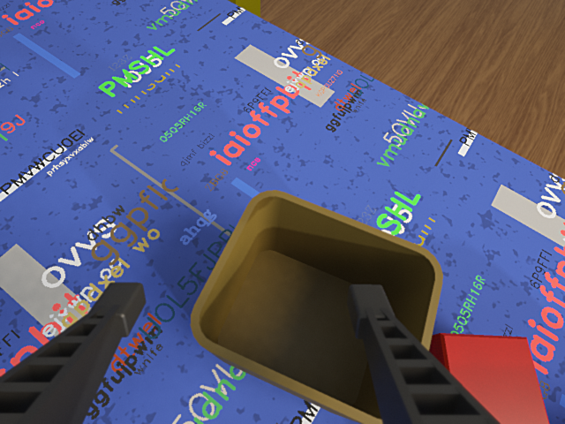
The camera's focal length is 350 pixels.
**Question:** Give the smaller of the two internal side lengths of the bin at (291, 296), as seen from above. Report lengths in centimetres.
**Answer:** 6.4 centimeters

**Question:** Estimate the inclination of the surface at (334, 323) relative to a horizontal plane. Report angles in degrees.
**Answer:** 0°

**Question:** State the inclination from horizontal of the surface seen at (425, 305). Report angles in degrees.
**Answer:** 90°

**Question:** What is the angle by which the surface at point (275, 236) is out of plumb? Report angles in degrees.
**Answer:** 0°

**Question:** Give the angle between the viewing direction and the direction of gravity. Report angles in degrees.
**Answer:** 27°

